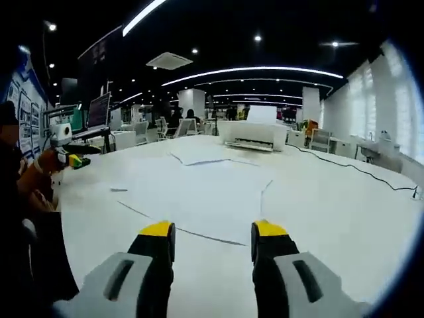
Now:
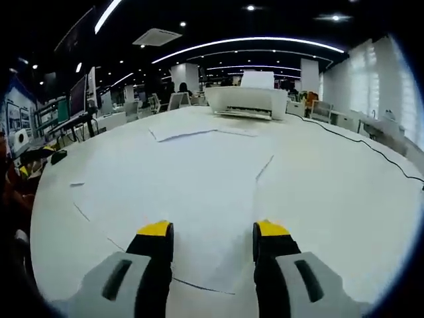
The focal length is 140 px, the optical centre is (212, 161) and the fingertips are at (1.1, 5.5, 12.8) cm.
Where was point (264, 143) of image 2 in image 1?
[265, 170]
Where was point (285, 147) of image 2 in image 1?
[282, 173]
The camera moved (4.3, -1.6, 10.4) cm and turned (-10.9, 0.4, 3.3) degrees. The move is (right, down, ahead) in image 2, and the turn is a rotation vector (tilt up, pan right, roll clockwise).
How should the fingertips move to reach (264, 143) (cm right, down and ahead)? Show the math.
In image 1: (265, 170)
Lens distortion: small
Without the rotation = (265, 170) rotated by (10.9, -0.4, -3.3) degrees = (264, 140)
Parallax in y = 140 - 143 = -3 px, too small to triangulate
Depth by eye ≈ 32.2 cm
Right of the camera ≈ 12.5 cm
Down from the camera ≈ -4.3 cm
From the fingertips = (right, down, depth) - fingertips = (12.5, -4.3, 32.2) - (1.1, 5.5, 12.8) = (11.4, -9.8, 19.4) cm
If I closed now, would that point be between the fingertips? no
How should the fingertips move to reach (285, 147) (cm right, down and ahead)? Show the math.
In image 1: (282, 173)
Lens distortion: small
Without the rotation = (282, 173) rotated by (10.9, -0.4, -3.3) degrees = (281, 142)
Parallax in y = 142 - 147 = -5 px, too small to triangulate
Depth by eye ≈ 29.8 cm
Right of the camera ≈ 17.2 cm
Down from the camera ≈ -3.2 cm
From the fingertips = (right, down, depth) - fingertips = (17.2, -3.2, 29.8) - (1.1, 5.5, 12.8) = (16.1, -8.7, 17.0) cm
If I closed now, would that point be between the fingertips? no
